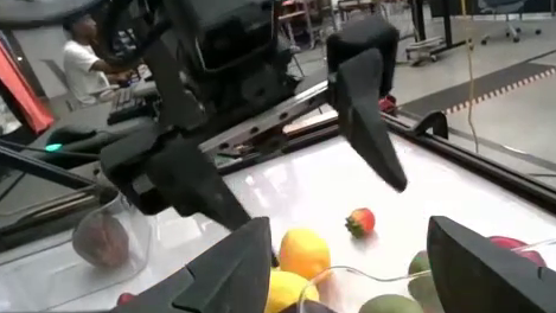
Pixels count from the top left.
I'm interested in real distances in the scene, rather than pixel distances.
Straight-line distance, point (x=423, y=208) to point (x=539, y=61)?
4.25 m
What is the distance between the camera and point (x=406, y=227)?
0.45 m
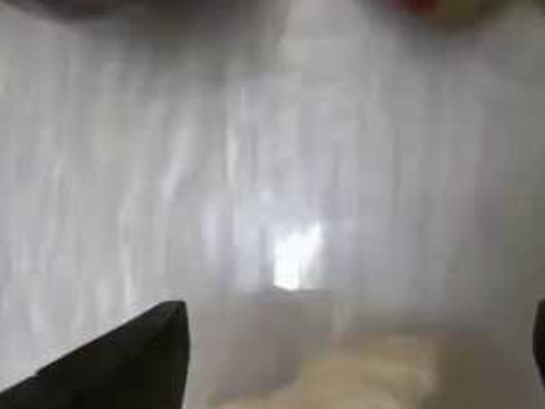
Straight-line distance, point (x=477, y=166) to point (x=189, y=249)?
0.07 m
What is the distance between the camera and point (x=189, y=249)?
0.15 m
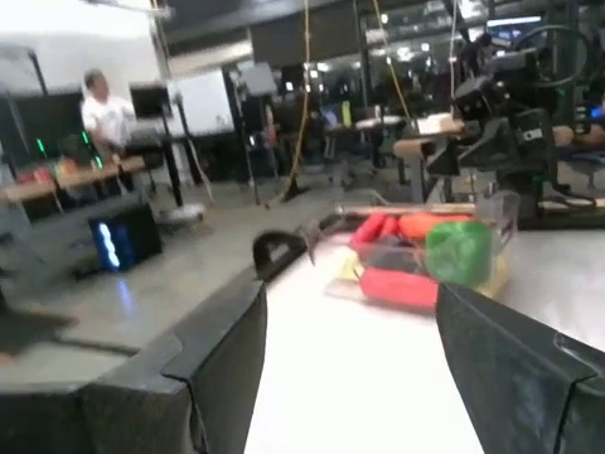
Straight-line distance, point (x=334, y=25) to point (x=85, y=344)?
3.63 m
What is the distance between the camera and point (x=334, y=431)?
0.34 m
